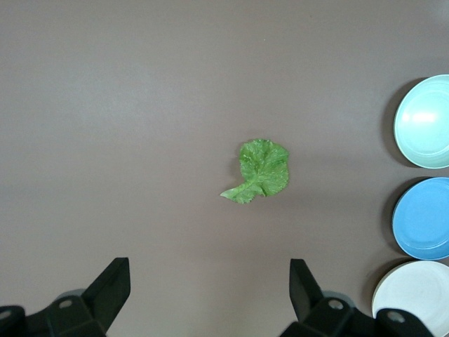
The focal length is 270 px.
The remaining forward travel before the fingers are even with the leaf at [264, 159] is 43.5 centimeters.
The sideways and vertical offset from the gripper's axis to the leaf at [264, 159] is 9.1 centimeters to the right and 5.0 centimeters up.
